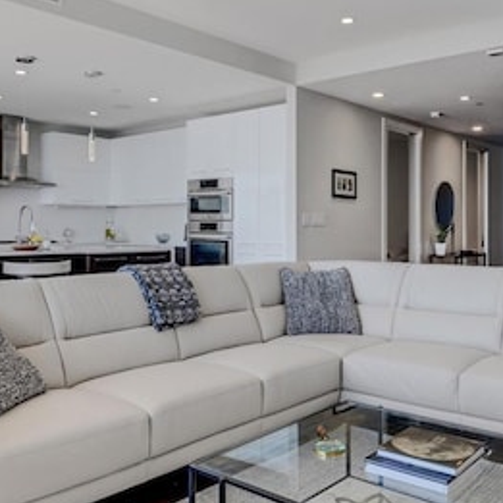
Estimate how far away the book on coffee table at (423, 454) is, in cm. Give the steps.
Endpoints: (382, 440), (476, 460)
True size ≈ 30.4 cm
Size in pixels = √((476 - 382)² + (460 - 440)²) = 96 px
Focal length ≈ 600 px
Depth = focal length · true size / size in pixels = 600 · 30.4 / 96 = 190.0 cm
